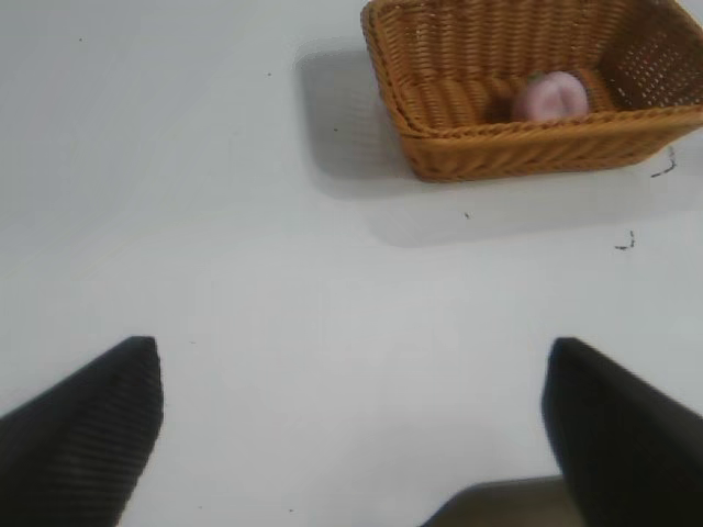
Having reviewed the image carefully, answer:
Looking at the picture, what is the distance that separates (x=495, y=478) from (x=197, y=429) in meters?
0.169

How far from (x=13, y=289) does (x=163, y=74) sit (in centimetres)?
23.0

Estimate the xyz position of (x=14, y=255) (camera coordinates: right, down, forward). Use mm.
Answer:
(-237, 4, 395)

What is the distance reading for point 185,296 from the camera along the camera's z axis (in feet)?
1.240

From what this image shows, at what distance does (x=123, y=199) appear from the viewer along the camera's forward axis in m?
0.425

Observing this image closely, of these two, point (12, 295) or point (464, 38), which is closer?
point (12, 295)

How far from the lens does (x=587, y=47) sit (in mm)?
509

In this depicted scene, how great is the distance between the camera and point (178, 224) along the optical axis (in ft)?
1.354

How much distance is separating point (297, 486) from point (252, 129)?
0.287m

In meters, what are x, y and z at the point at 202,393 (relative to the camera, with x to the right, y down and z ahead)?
(-0.093, 0.086, 0.339)

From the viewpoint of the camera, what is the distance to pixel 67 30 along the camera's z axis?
53.7cm

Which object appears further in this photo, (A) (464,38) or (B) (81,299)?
(A) (464,38)

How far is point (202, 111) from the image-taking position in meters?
0.483

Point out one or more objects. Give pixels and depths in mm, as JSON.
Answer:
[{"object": "basket", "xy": [516, 143], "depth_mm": 376}]

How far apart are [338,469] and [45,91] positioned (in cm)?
40.2

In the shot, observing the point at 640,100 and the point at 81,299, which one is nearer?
the point at 81,299

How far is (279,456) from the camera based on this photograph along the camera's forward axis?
0.318m

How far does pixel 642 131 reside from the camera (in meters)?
0.387
